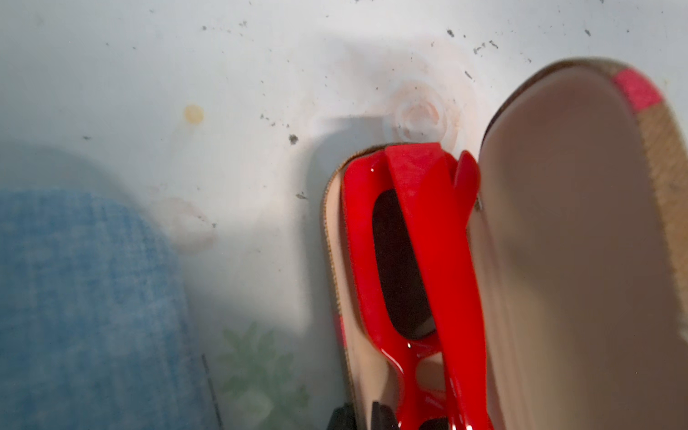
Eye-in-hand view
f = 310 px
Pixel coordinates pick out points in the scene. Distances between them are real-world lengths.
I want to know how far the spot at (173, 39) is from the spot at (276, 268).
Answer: 7.6 cm
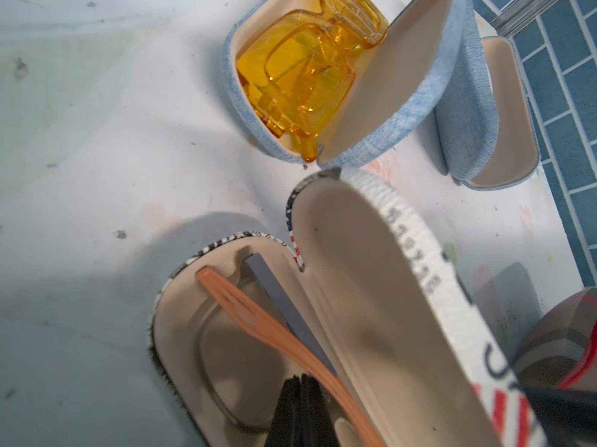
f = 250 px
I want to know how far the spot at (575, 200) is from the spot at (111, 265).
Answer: 64.3 cm
